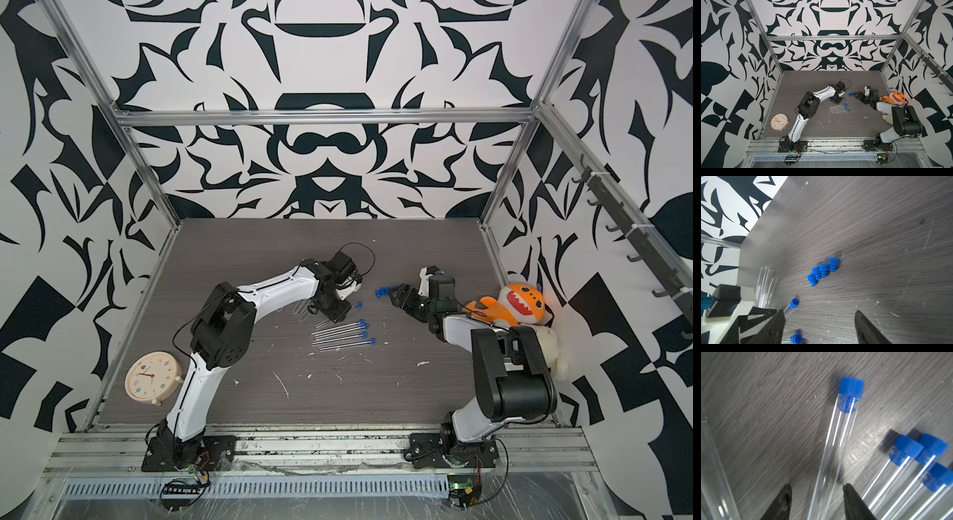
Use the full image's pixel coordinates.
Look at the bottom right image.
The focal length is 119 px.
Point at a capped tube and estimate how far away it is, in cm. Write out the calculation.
Pixel: (834, 446)
Endpoints: (822, 454), (843, 459)
Size in pixels = √((843 - 822)² + (459 - 454)²) = 22 px
Real size ≈ 1.8 cm
Depth = focal length · real size / size in pixels = 119 · 1.8 / 22 = 9.7 cm
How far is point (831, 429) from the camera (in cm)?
9.1
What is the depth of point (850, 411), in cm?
7.8
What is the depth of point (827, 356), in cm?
7.9
